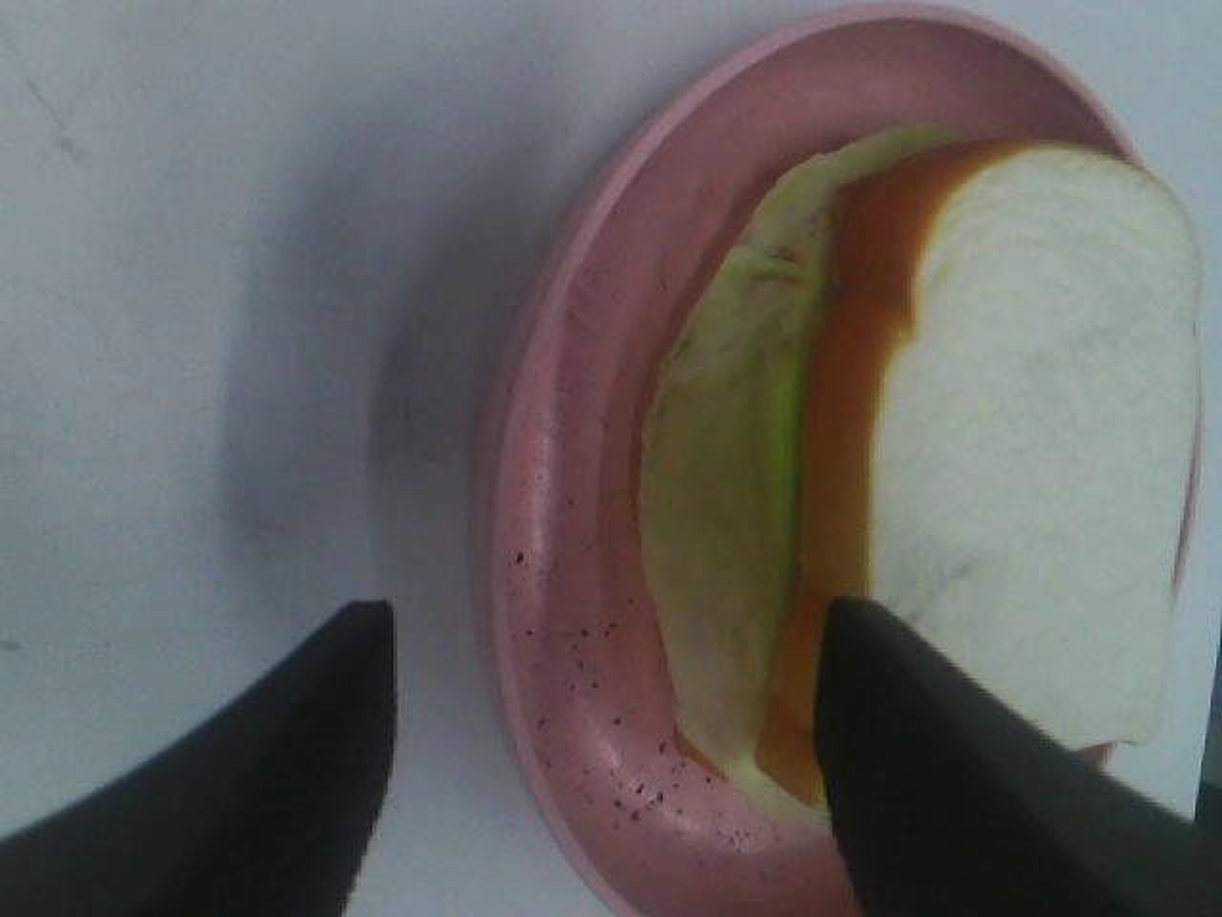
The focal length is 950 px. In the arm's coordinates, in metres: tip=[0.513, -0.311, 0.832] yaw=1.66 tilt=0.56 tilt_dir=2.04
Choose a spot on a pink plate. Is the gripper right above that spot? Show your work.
Pink plate: at (655, 831)
Going straight down, the gripper lands at: (399, 523)
Gap right in the picture ~ 0.054 m
Gap up in the picture ~ -0.076 m
Picture right, in the arm's axes = (cos(yaw), sin(yaw)) = (cos(1.66), sin(1.66)) = (-0.089, 0.996)
Picture up, in the arm's axes = (-sin(yaw), cos(yaw)) = (-0.996, -0.089)
Move = gap right * picture right + gap up * picture up = 0.054 * (-0.089, 0.996) + (-0.076) * (-0.996, -0.089) = (0.071, 0.061) m
New position = tip + move = (0.513, -0.311) + (0.071, 0.061) = (0.584, -0.250) m
Length of the move = sqrt(0.071**2 + 0.061**2) = 0.094 m
Lined up (within 0.02 m)? 0.094 >= 0.02, so no
